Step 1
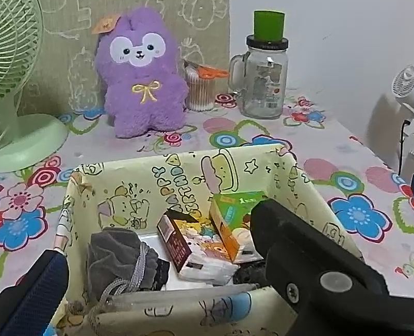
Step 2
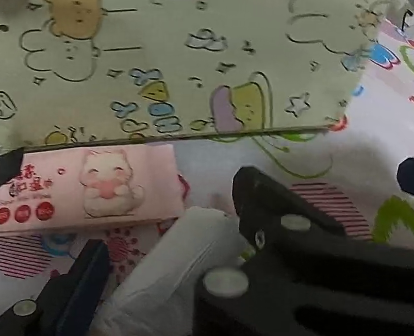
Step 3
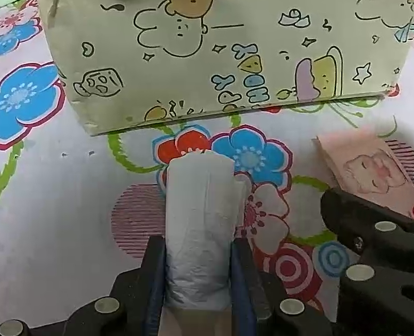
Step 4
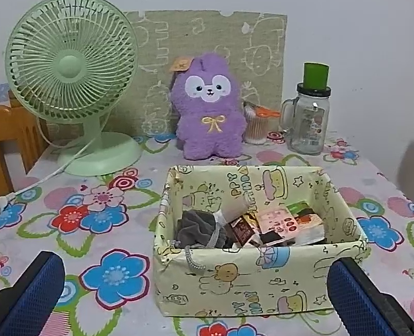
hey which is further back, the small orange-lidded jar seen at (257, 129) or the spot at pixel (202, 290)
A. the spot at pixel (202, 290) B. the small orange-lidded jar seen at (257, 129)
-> B
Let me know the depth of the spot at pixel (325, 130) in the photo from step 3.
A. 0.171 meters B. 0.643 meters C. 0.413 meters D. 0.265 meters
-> A
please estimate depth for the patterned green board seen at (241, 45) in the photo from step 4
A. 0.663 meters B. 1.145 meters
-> A
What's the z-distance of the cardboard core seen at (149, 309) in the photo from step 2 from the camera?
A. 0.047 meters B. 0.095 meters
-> B
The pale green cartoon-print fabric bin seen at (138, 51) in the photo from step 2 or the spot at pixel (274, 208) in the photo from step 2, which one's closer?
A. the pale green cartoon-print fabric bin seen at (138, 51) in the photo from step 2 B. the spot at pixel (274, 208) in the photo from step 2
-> B
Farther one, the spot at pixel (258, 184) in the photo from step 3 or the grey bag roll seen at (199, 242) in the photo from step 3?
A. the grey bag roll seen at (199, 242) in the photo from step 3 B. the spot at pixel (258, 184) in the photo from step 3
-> B
